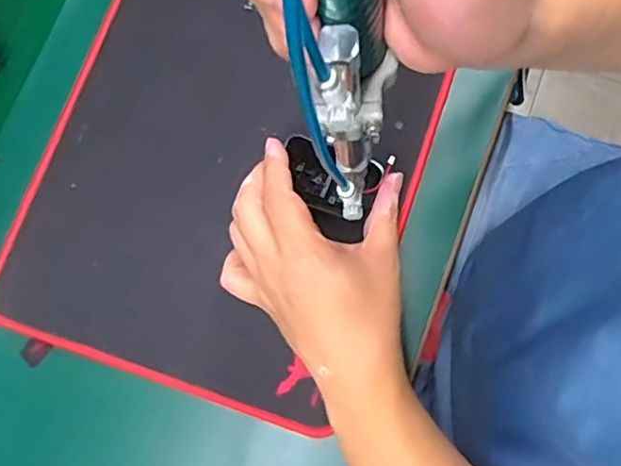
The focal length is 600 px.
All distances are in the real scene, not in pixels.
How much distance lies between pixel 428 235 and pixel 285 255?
0.129 m

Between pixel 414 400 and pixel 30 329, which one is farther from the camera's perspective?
pixel 30 329

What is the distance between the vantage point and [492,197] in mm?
562

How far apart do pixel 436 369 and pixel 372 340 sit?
22.1cm

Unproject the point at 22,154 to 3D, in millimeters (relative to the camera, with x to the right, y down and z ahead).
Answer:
(-212, -58, 456)

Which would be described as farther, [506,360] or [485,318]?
[485,318]

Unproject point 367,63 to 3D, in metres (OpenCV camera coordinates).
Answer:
(0.024, -0.070, 0.247)

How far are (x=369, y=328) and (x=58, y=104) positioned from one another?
0.288 metres

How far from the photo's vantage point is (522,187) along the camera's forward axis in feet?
1.795

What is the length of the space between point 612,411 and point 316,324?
16.4 cm

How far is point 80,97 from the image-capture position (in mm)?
452

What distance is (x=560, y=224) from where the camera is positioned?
0.400 meters

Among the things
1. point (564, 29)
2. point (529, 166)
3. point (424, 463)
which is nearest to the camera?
point (564, 29)

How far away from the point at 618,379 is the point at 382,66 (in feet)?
0.609

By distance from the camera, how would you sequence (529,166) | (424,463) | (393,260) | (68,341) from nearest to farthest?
(424,463), (393,260), (68,341), (529,166)

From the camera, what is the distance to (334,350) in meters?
0.359

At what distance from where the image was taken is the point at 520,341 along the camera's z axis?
381mm

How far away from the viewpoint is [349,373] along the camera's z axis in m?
0.358

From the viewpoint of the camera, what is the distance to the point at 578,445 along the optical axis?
295 mm

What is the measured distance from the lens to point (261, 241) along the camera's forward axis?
373 millimetres

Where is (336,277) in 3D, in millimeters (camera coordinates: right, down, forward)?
(16, 26, 355)

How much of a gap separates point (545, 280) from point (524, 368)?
0.200 ft
